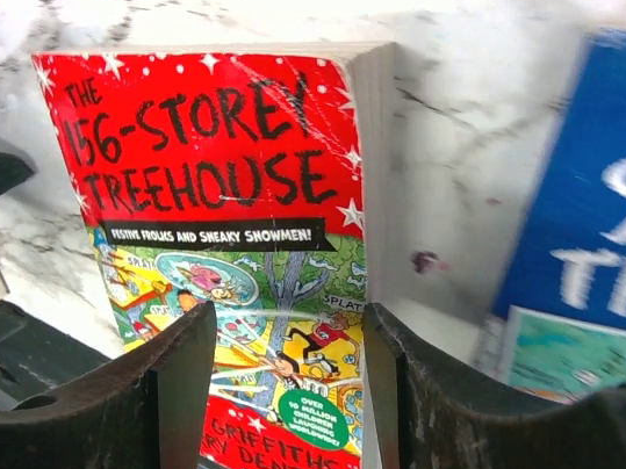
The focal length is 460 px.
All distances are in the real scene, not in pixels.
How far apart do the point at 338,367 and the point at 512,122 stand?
9.7cm

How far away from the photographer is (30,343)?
1.073ft

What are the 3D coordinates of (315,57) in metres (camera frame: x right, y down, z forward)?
(0.001, -0.043, 0.112)

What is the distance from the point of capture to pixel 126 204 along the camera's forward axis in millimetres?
168

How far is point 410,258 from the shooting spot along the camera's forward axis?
0.152 metres

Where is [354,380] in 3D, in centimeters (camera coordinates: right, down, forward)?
(1.5, 5.2, 16.0)

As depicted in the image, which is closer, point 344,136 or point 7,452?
point 7,452

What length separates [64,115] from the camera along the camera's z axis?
0.528ft

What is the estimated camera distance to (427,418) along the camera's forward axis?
0.068 m

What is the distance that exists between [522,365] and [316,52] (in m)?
0.098

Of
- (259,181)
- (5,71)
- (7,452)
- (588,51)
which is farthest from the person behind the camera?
(5,71)

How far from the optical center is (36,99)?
0.674ft

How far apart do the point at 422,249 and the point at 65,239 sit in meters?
0.196

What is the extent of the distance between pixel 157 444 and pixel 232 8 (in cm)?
12.5

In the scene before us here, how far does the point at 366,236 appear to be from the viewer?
0.135m

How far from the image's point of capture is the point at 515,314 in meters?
0.115

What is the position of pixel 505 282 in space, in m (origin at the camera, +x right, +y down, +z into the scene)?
(0.048, 0.012, 0.114)

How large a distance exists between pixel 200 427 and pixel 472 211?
0.324ft

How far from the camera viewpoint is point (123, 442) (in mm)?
71

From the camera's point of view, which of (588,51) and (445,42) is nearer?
(588,51)

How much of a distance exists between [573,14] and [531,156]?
34mm

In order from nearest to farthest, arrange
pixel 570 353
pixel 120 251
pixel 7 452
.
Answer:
pixel 7 452 < pixel 570 353 < pixel 120 251
